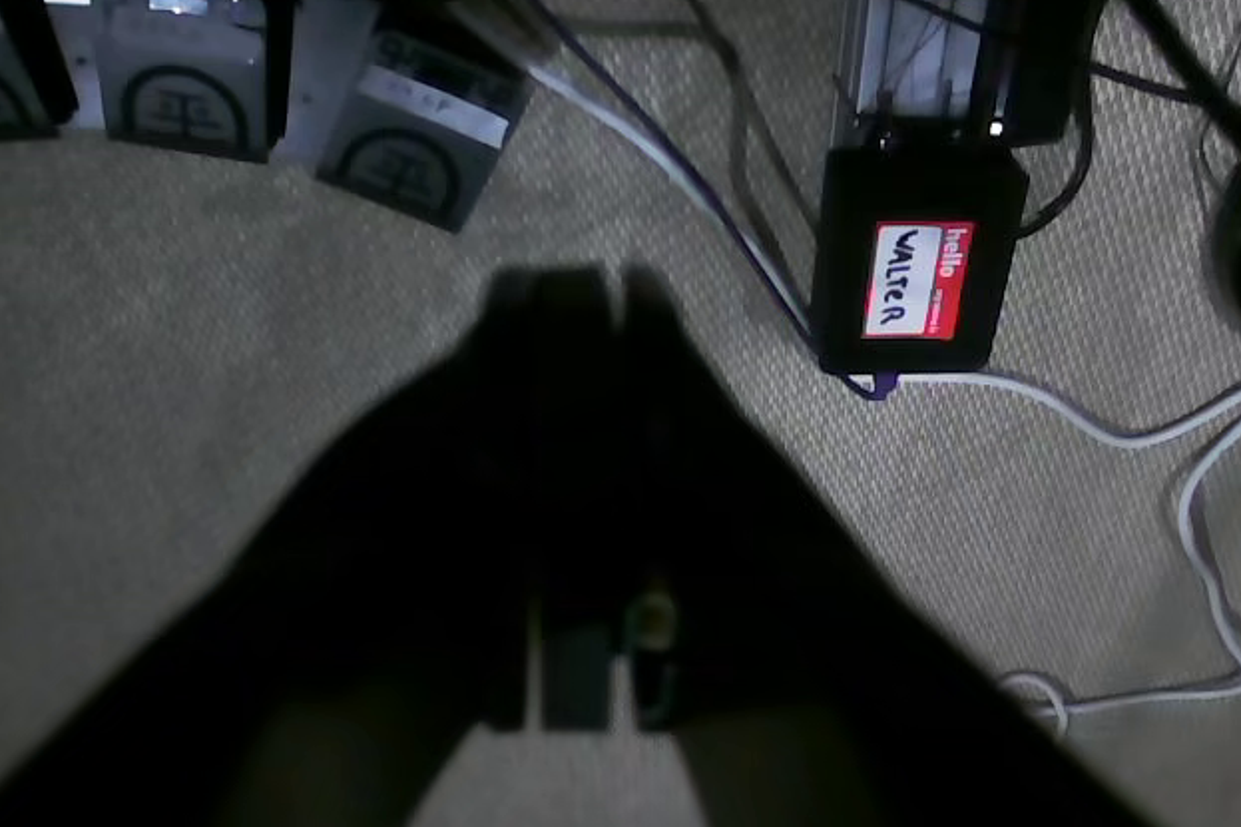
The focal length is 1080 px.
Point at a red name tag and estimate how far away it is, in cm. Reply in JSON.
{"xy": [915, 277], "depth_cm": 57.9}
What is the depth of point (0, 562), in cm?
86.7
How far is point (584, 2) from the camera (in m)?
0.591
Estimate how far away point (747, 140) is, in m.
0.629
